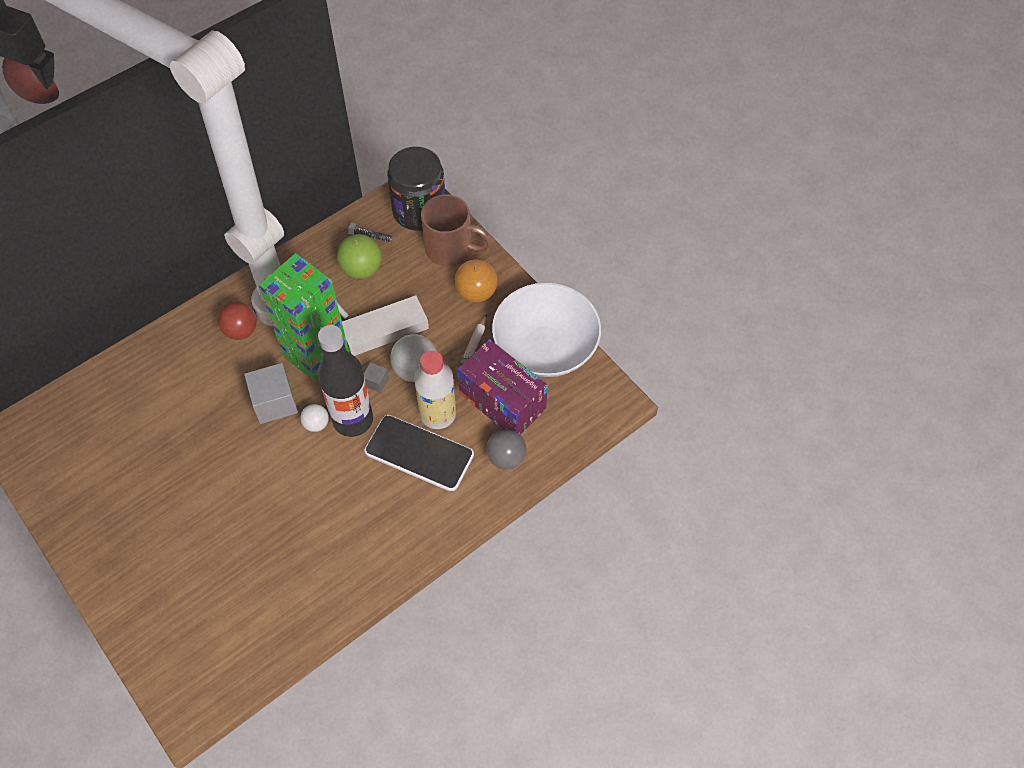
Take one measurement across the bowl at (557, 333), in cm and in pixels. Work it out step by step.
Actual size: about 15.3 cm
Opposite edges: (509, 296), (588, 358)
Size in pixels = sqrt((588 - 509)^2 + (358 - 296)^2) = 100 px
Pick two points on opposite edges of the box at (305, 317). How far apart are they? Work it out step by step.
Actual size: about 9.8 cm
Opposite edges: (274, 329), (337, 306)
Size in pixels = sqrt((337 - 274)^2 + (329 - 306)^2) = 67 px
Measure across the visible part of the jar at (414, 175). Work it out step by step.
Actual size: about 11.2 cm
Opposite edges: (411, 147), (421, 219)
Size in pixels = sqrt((421 - 411)^2 + (219 - 147)^2) = 73 px
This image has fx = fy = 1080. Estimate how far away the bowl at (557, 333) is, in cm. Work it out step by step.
Distance = focal length * actual size / size in pixels = 1080 * 15.3 / 100 = 165.2 cm
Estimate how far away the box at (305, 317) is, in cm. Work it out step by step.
Distance = focal length * actual size / size in pixels = 1080 * 9.8 / 67 = 158.0 cm
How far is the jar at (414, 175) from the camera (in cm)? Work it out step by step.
Distance = focal length * actual size / size in pixels = 1080 * 11.2 / 73 = 165.7 cm
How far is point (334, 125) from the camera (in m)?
2.005
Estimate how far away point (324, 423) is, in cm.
154.6
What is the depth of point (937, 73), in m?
2.966
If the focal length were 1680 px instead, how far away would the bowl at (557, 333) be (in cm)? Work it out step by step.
Distance = focal length * actual size / size in pixels = 1680 * 15.3 / 100 = 257.0 cm
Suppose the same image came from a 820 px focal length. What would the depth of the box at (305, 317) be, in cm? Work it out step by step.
Distance = focal length * actual size / size in pixels = 820 * 9.8 / 67 = 119.9 cm
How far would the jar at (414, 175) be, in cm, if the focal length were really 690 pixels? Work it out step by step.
Distance = focal length * actual size / size in pixels = 690 * 11.2 / 73 = 105.9 cm
